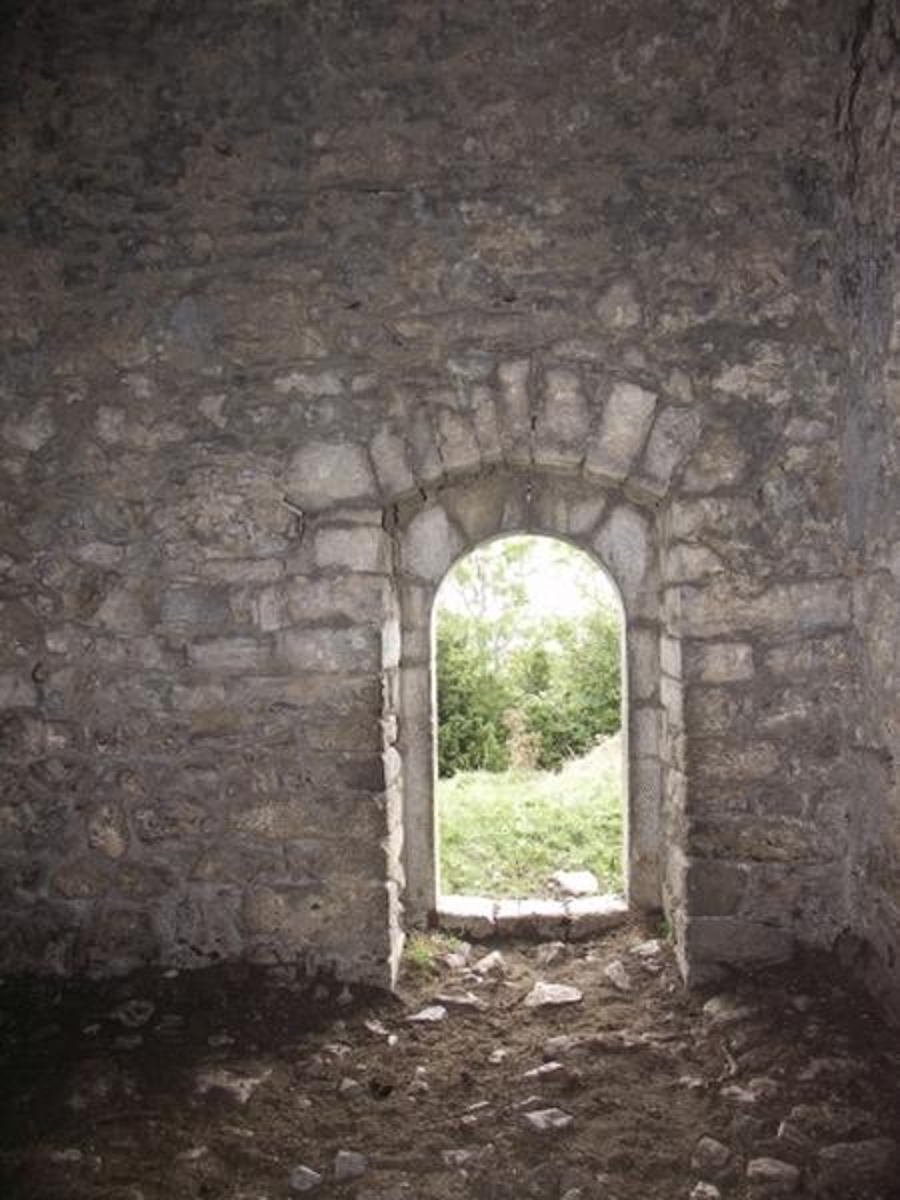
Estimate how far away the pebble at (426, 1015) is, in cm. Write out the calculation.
Opposite edges: (407, 1018), (446, 1012)
Physical span ≈ 15.1 cm
Apparent span = √((446 − 407)² + (1018 − 1012)²) = 39 px
Focal length ≈ 840 px
Distance = focal length × physical span / apparent span = 840 × 15.1 / 39 = 325.2 cm
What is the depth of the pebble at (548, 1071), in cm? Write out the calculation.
Opposite edges: (522, 1076), (566, 1067)
Physical span ≈ 14.9 cm
Apparent span = √((566 − 522)² + (1076 − 1067)²) = 45 px
Distance = focal length × physical span / apparent span = 840 × 14.9 / 45 = 278.1 cm
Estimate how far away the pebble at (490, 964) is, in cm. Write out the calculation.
Opposite edges: (470, 967), (506, 967)
Physical span ≈ 15.2 cm
Apparent span = 506 − 470 = 36 px
Distance = focal length × physical span / apparent span = 840 × 15.2 / 36 = 354.7 cm
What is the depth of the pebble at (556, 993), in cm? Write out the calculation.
Opposite edges: (523, 1000), (583, 995)
Physical span ≈ 23.4 cm
Apparent span = √((583 − 523)² + (1000 − 995)²) = 60 px
Distance = focal length × physical span / apparent span = 840 × 23.4 / 60 = 327.6 cm
